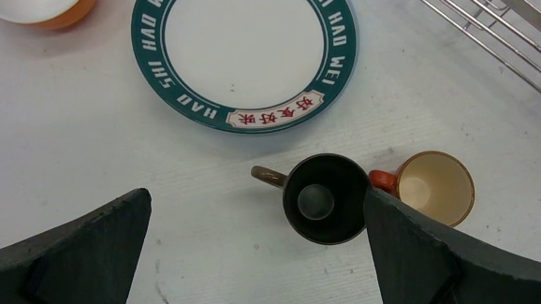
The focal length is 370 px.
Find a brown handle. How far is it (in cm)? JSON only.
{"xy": [266, 175], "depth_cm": 28.1}
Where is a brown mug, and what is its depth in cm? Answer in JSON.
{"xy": [325, 189], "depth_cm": 34.6}
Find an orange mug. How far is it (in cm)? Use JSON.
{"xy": [432, 182], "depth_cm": 33.5}
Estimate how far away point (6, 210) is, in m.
0.352
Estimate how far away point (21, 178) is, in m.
0.357
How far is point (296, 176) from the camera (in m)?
0.284
